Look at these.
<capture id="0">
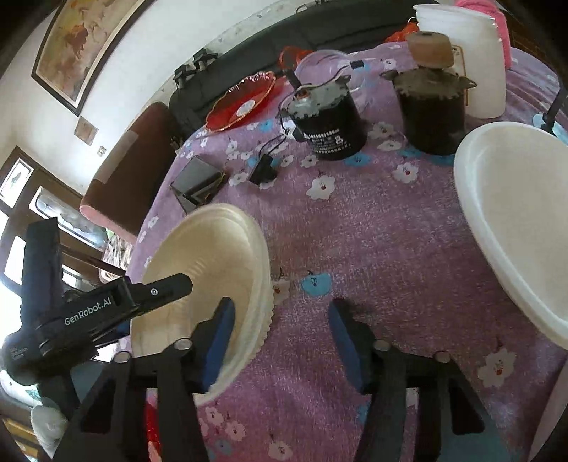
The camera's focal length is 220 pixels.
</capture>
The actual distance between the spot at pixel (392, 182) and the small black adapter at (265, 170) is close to 12.3 cm.
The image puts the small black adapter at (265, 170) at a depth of 21.1 cm.
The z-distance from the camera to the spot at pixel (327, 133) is 15.6 cm.
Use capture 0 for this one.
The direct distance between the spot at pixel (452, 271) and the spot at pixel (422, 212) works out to 4.4 cm.
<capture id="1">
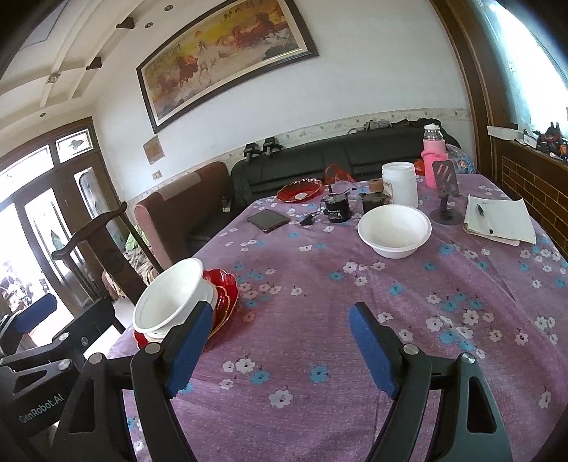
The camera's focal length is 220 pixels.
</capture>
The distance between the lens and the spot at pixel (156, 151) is 214.2 cm.
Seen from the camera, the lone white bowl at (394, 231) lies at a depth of 37.3 cm.
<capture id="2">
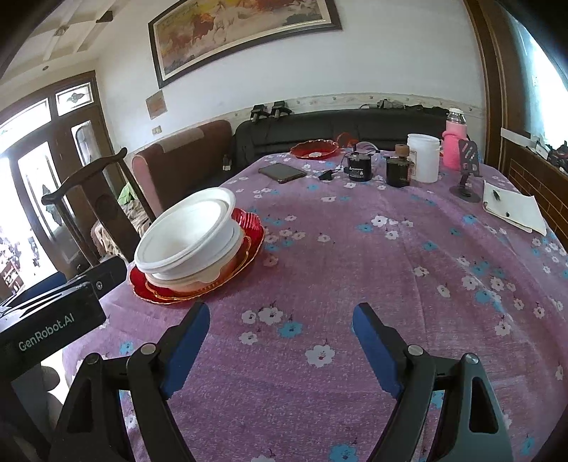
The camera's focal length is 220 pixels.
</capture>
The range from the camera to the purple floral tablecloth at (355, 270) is 25.9 cm.
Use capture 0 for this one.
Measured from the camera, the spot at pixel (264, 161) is 20.6 cm away.
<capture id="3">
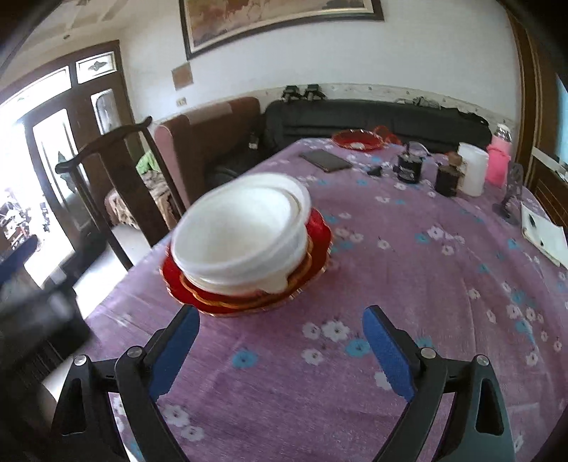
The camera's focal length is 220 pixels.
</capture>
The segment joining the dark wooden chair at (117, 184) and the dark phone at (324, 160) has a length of 68.6 cm.
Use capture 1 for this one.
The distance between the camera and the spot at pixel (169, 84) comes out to 162.4 cm.
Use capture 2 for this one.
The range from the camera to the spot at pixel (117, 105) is 189.6 cm.
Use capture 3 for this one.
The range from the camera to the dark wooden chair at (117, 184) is 58.6 cm.
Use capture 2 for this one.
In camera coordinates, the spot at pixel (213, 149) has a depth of 161.3 cm.
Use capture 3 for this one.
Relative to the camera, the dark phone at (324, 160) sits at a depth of 52.9 cm.
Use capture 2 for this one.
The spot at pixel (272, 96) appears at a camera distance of 154.8 cm.
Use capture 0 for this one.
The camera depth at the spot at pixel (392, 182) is 14.1 cm.
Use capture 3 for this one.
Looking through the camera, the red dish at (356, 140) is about 63.9 cm away.
